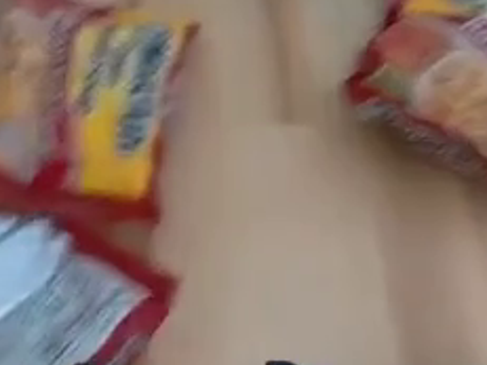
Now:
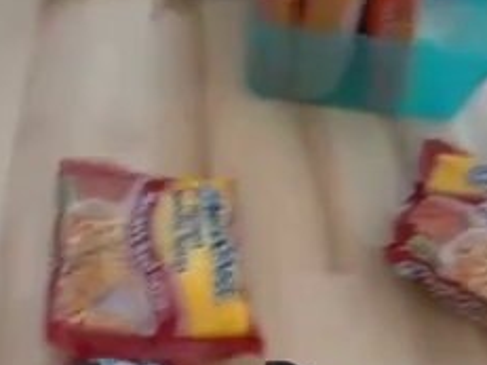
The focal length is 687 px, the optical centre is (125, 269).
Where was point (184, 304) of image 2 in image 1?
[80, 152]
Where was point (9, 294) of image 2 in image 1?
out of view
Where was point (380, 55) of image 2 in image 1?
out of view
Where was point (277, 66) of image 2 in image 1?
out of view
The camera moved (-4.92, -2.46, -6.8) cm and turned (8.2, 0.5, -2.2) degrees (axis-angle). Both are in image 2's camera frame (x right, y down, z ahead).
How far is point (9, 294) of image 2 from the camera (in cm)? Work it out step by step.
In image 1: out of view, so can't triangulate
Depth: about 40.3 cm
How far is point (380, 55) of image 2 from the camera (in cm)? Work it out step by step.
In image 1: out of view, so can't triangulate
Depth: about 47.3 cm
